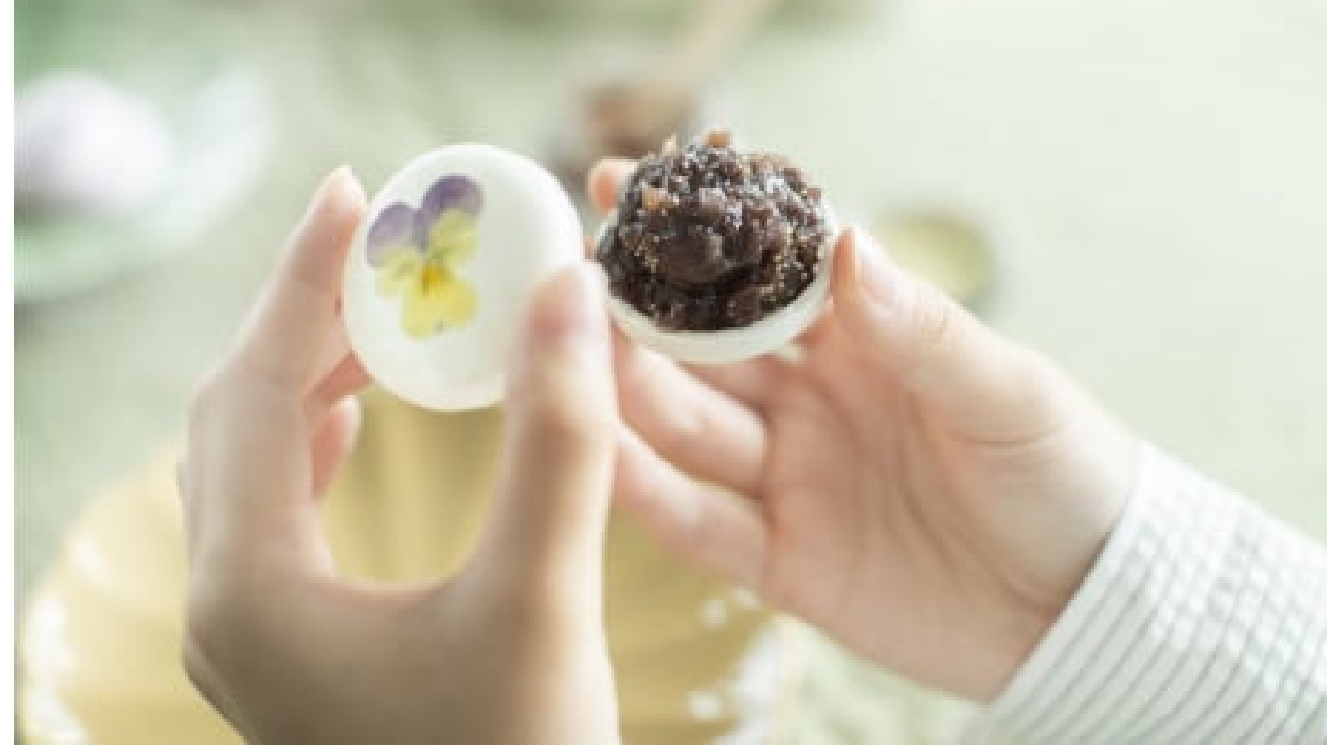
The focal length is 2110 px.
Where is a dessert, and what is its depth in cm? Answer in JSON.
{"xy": [453, 271], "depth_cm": 37.8}
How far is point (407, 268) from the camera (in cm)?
38.3
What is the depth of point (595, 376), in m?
0.339
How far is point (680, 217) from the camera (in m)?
0.393
